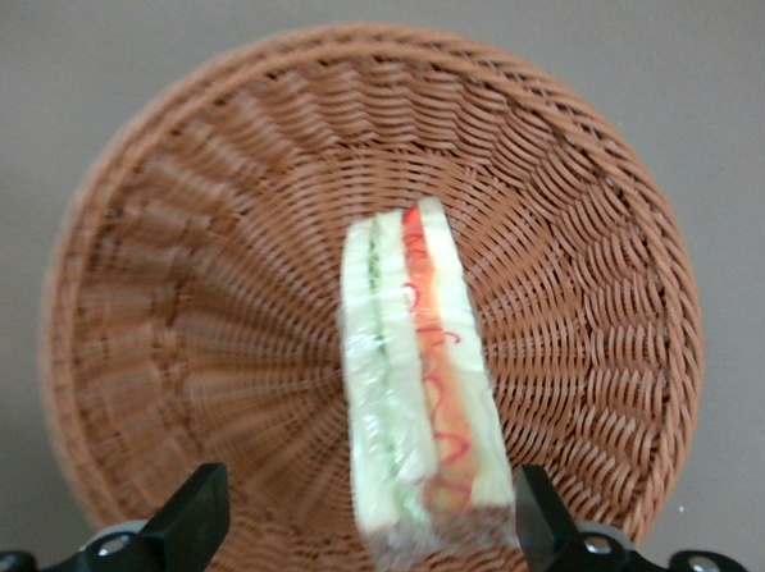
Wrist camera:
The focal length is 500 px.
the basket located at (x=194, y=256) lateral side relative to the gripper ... left
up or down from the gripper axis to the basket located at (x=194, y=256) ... up
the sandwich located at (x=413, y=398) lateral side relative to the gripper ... right
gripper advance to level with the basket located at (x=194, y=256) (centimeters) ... 10
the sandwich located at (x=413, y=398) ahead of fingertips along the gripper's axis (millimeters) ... 6
